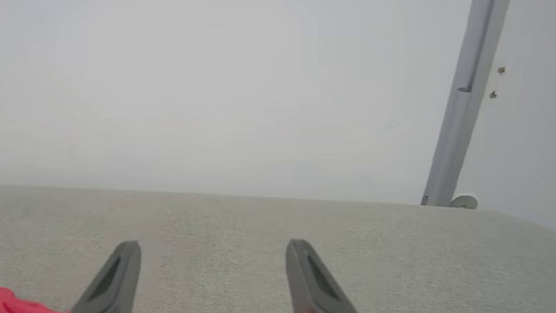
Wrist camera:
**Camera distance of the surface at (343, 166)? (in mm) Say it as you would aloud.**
Six hundred sixty-one millimetres

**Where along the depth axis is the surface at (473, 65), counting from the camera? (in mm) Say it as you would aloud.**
Six hundred forty-eight millimetres

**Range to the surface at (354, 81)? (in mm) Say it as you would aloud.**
Six hundred six millimetres

